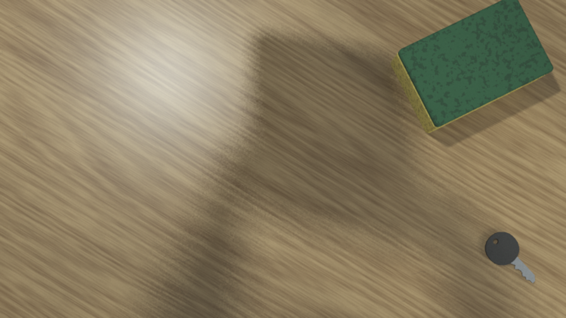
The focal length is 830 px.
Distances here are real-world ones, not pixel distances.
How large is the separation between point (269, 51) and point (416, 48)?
106 millimetres

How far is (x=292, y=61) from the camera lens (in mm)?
593

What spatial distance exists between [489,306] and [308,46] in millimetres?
224

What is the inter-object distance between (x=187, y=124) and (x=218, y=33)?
2.74 inches

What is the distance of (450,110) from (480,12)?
0.070 meters

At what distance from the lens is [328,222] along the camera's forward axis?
58.2cm

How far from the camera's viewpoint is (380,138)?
589mm

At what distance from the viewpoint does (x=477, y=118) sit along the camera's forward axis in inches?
23.32

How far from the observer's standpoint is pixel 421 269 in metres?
0.581

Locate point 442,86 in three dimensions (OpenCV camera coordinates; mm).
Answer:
(107, -48, 554)

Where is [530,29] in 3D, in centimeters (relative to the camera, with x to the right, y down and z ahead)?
(16.7, -8.8, 56.0)

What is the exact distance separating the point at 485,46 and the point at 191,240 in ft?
0.793

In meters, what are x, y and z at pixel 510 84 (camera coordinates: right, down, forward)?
(0.153, -0.050, 0.556)

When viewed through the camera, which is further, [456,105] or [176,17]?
[176,17]

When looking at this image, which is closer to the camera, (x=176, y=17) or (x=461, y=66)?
(x=461, y=66)

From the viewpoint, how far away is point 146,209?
580 millimetres

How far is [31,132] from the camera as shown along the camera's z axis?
0.583m

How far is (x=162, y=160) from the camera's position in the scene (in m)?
0.583

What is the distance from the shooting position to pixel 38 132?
0.583 metres

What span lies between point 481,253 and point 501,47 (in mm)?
145
